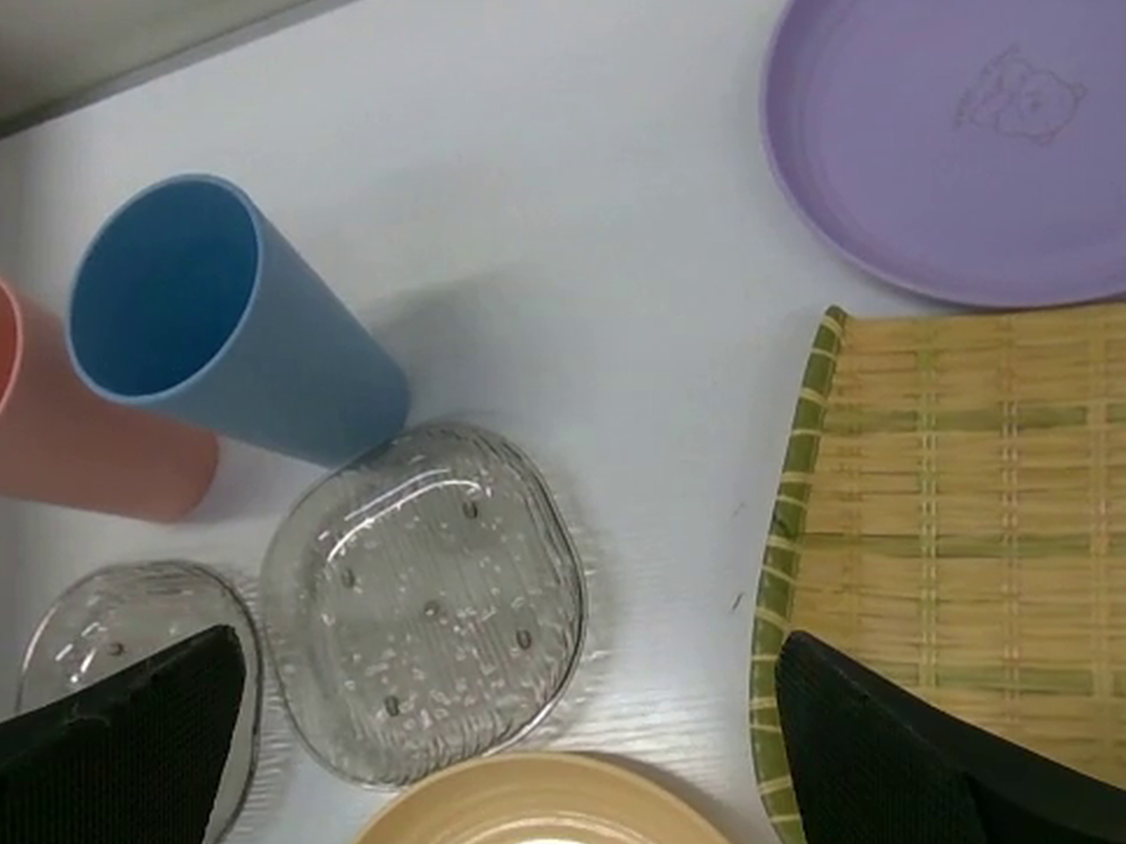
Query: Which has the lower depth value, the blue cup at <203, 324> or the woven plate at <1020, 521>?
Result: The woven plate.
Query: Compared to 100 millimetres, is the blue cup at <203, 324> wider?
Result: Nope.
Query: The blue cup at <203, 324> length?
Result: 12.4 centimetres.
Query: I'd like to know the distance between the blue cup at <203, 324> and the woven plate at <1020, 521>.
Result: 32.3 centimetres.
